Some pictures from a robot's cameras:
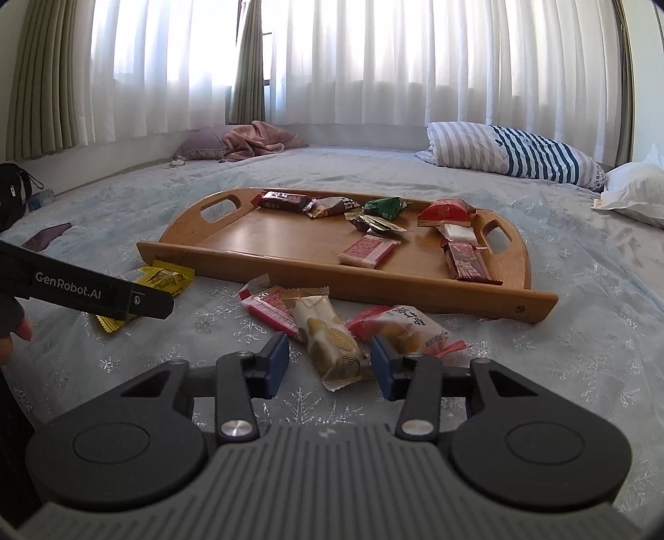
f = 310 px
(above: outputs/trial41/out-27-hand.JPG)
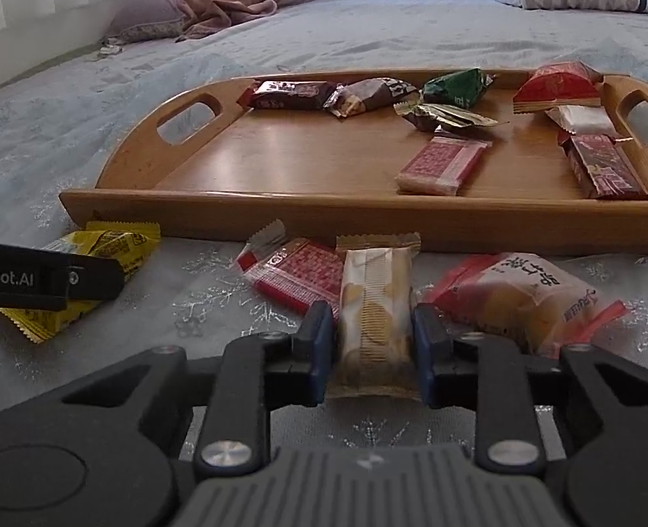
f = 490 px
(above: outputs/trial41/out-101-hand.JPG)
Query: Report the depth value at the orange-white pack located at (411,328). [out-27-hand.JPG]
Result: About 164 mm.
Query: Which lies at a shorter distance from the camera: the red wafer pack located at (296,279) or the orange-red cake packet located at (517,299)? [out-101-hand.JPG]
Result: The orange-red cake packet.
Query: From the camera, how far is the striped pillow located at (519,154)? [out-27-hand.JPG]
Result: About 1073 mm.
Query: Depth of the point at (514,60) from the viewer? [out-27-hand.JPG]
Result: About 1203 mm.
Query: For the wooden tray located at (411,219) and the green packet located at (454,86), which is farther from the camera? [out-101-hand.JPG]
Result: The green packet.
